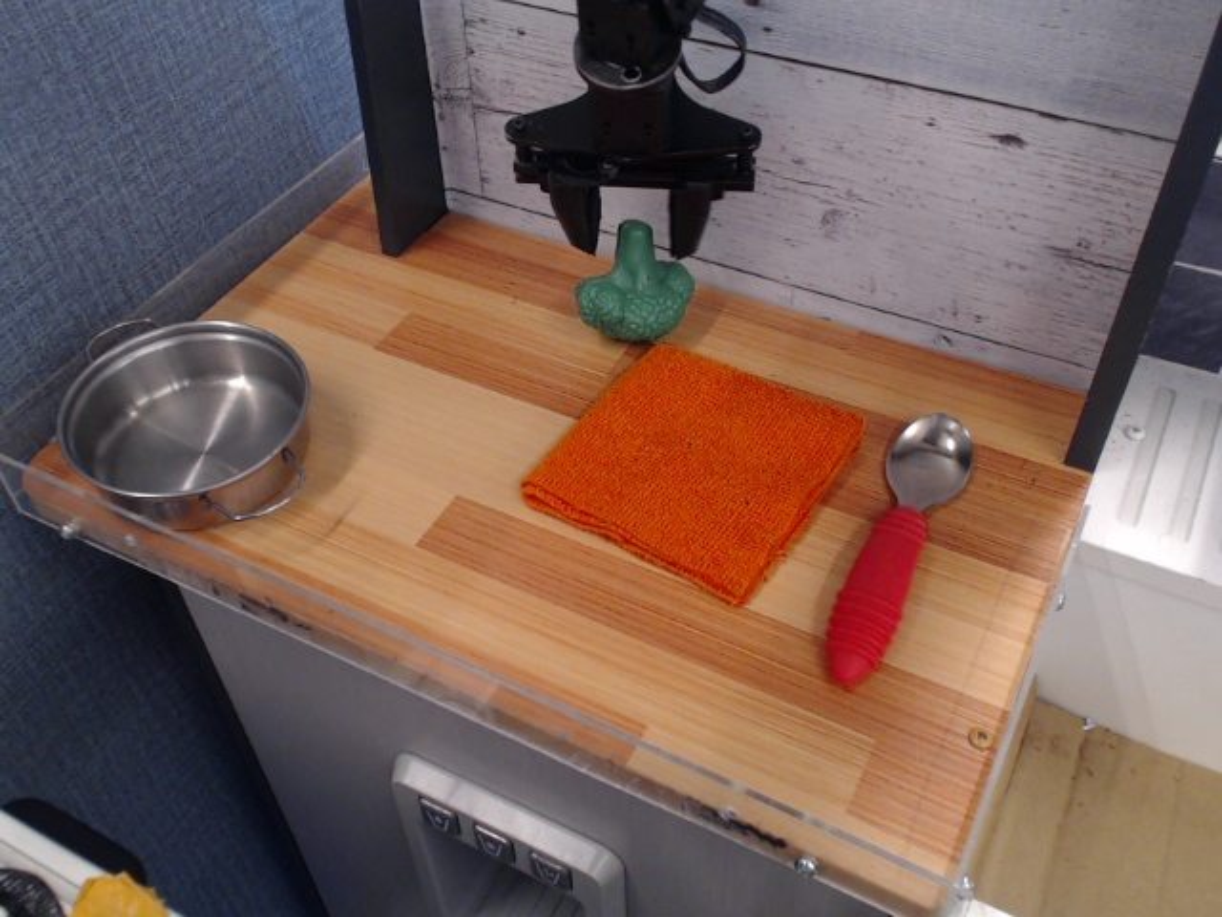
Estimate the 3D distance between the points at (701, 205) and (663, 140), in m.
0.04
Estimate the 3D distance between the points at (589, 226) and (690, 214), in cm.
4.6
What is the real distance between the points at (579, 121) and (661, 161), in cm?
3.8
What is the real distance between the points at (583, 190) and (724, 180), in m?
0.06
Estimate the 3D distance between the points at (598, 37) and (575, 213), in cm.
9.4
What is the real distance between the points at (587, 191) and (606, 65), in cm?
7.5
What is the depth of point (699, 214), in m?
0.49
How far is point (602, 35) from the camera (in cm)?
41.6
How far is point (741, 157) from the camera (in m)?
0.47
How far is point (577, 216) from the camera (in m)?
0.50
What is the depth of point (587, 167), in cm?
48.8
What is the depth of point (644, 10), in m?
0.40
